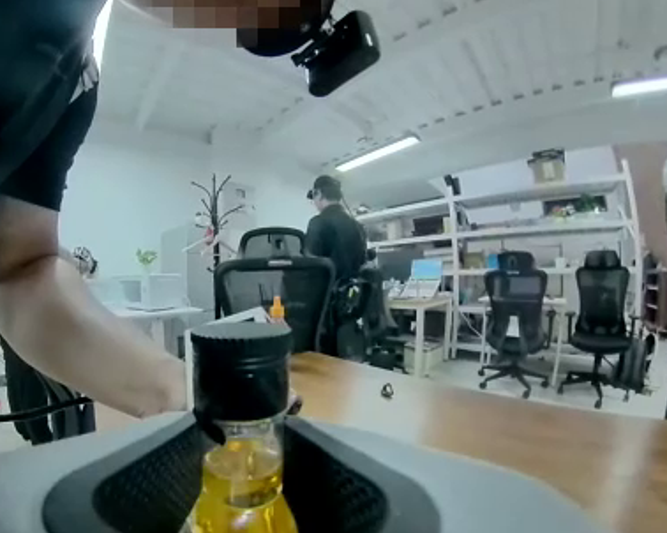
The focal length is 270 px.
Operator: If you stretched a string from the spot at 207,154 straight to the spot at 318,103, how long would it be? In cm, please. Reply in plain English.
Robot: The vector from the spot at 207,154 to the spot at 318,103 has a length of 149 centimeters.
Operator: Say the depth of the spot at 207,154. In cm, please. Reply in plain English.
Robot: From where the picture was taken, the spot at 207,154 is about 299 centimeters away.
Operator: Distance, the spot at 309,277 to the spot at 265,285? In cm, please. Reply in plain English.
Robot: Straight-line distance, the spot at 309,277 to the spot at 265,285: 19 centimeters.
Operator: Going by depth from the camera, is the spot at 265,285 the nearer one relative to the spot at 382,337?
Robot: Yep
